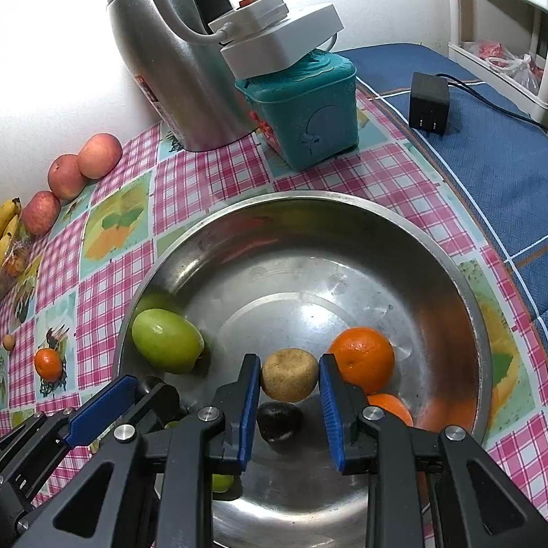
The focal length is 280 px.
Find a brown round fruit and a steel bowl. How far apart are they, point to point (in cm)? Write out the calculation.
Brown round fruit: pixel (290, 374), depth ≈ 11.0 cm
Steel bowl: pixel (422, 282), depth ≈ 14.6 cm
Offset in the image plane ≈ 8.7 cm
Depth offset = 14.6 − 11.0 = 3.6 cm
Straight-line distance = √(offset in the image plane² + depth offset²) = √(8.7² + 3.6²) = 9.4 cm
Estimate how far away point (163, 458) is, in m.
0.063
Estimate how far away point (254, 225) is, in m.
0.187
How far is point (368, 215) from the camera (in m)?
0.156
